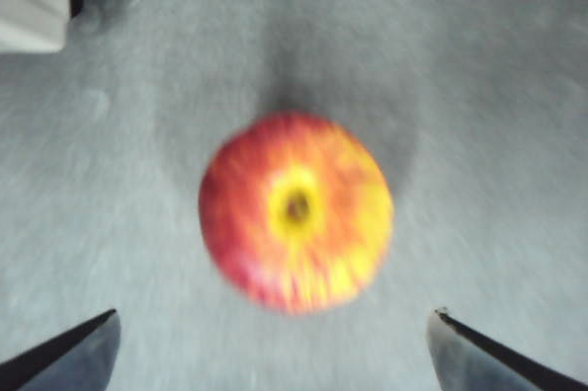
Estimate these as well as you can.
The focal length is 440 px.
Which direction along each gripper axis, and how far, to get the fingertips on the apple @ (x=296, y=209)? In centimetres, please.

Right: 0.6 cm, then up: 2.5 cm, then forward: 3.2 cm

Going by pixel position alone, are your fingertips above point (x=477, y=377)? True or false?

True

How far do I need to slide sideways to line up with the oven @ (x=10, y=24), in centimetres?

Left: 9.9 cm

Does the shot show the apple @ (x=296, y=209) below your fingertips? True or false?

False

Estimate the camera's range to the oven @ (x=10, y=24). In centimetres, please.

16.4 cm

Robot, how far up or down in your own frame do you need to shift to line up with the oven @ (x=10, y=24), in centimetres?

Up: 8.6 cm

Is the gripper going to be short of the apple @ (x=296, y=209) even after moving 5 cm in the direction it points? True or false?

False

